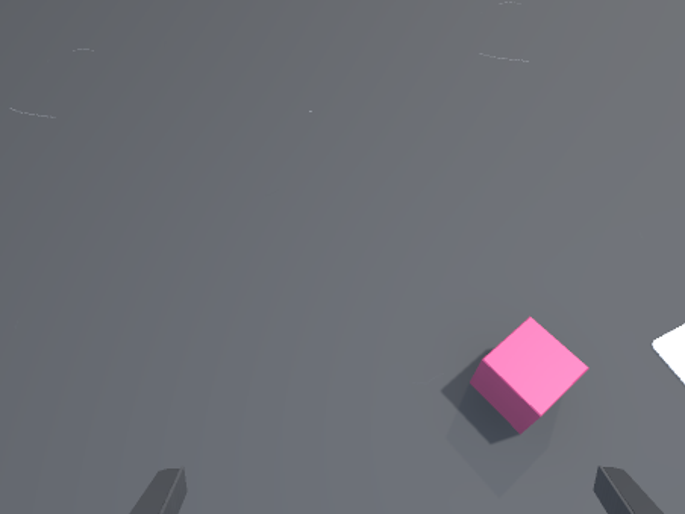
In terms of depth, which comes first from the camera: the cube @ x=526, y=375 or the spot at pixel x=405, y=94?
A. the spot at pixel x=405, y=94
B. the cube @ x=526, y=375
B
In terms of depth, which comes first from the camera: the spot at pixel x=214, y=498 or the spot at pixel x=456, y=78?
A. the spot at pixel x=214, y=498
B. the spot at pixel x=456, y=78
A
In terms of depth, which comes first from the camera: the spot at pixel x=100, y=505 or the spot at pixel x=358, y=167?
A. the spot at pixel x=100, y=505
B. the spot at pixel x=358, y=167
A
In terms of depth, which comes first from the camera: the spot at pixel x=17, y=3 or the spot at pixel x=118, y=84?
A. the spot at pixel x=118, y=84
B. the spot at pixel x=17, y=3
A
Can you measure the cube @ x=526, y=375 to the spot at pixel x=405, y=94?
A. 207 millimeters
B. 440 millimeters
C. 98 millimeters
A
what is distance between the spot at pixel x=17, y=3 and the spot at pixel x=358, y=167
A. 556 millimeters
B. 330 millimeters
B
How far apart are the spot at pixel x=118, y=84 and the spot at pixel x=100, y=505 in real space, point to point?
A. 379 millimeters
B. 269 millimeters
B
